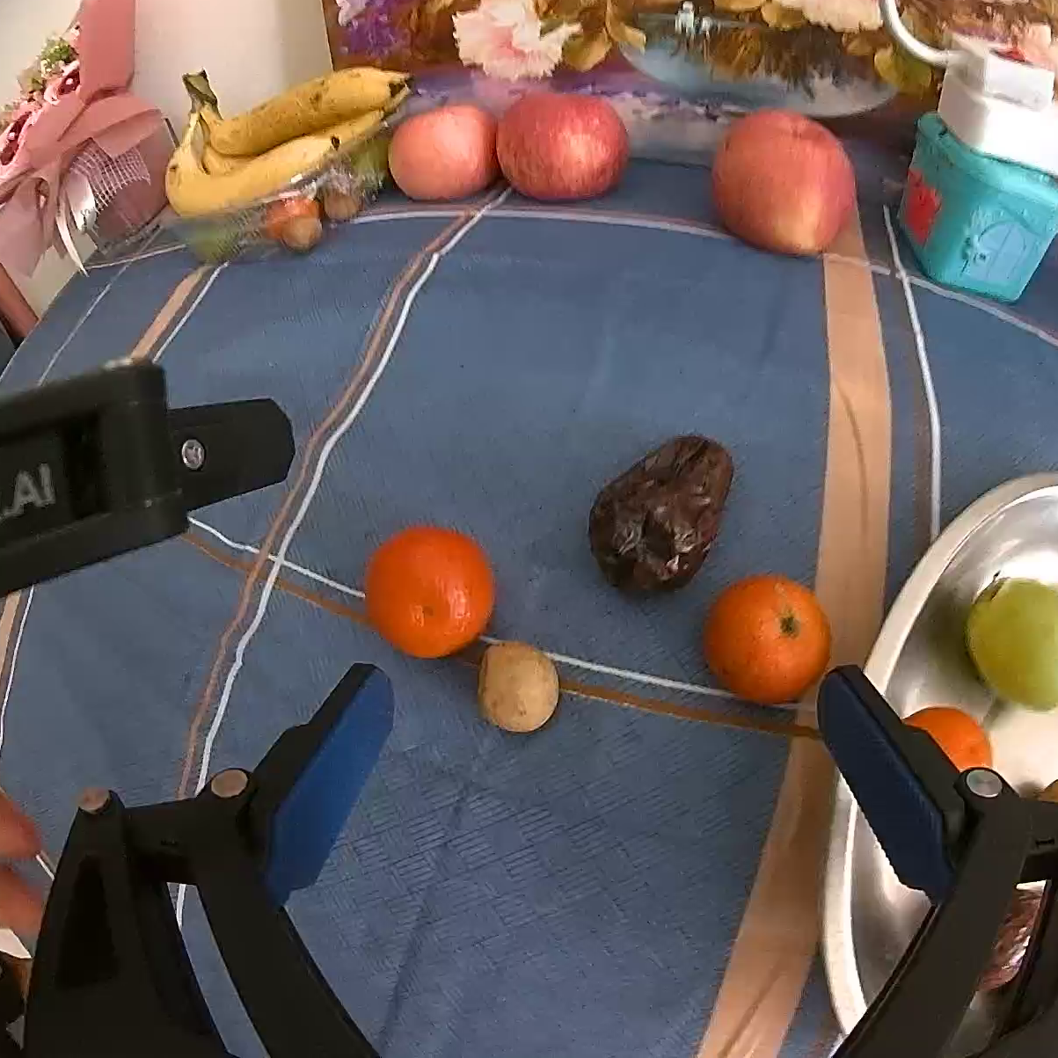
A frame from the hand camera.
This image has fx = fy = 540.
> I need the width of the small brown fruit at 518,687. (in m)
0.023
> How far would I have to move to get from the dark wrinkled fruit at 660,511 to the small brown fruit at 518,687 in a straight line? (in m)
0.062
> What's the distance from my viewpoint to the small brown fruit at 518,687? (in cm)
13.8
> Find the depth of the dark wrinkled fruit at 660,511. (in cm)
14.9
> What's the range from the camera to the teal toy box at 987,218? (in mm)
184
